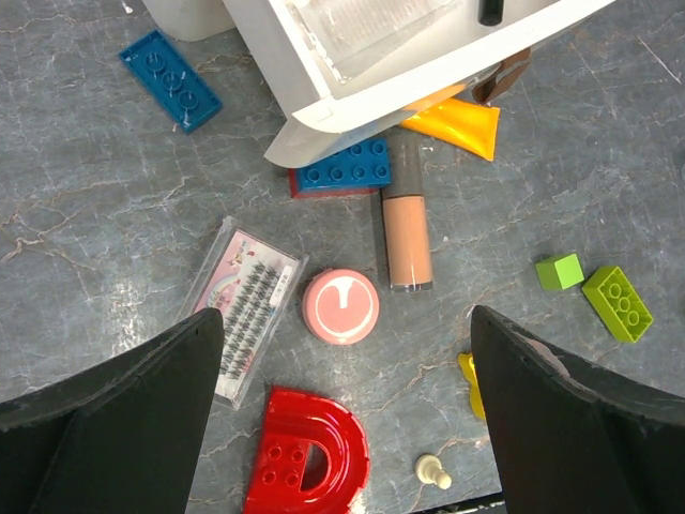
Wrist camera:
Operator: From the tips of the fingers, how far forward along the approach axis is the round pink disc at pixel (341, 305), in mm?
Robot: Roughly 103 mm ahead of the tips.
